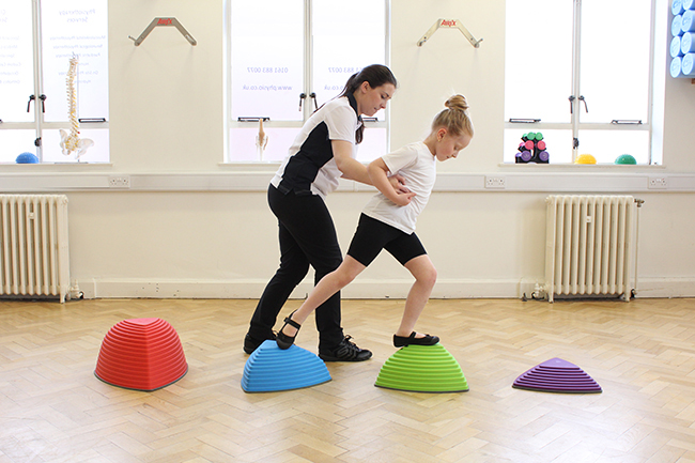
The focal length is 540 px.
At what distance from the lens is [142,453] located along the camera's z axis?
5.17 feet

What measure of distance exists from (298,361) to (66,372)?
103 cm

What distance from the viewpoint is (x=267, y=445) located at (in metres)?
1.64

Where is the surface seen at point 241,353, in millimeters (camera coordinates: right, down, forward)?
(-516, 591, 2621)

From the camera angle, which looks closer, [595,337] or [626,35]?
[595,337]

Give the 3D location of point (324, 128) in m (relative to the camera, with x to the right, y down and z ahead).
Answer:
(-0.10, -0.42, 2.24)

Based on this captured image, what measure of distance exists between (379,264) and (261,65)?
1745 millimetres

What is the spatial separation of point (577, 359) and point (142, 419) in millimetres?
1901

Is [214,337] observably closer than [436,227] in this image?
Yes

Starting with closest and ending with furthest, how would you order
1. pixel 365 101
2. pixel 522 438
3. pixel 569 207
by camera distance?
1. pixel 522 438
2. pixel 365 101
3. pixel 569 207

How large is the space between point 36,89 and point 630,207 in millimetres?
4501

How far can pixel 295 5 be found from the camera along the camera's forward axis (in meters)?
4.09

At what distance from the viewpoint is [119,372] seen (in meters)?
2.18

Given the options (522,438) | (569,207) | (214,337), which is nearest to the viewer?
(522,438)

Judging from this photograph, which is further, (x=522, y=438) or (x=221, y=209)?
(x=221, y=209)

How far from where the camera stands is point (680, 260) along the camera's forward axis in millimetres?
4137

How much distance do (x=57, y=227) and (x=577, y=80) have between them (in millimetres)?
4028

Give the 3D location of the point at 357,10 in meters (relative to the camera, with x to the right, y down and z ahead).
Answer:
(0.08, -1.67, 4.08)

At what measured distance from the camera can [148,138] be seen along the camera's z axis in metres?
3.96

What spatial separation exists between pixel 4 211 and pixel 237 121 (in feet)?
5.69

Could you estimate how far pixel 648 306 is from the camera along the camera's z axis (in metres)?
3.79

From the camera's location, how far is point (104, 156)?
4.13 m

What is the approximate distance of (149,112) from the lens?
395cm
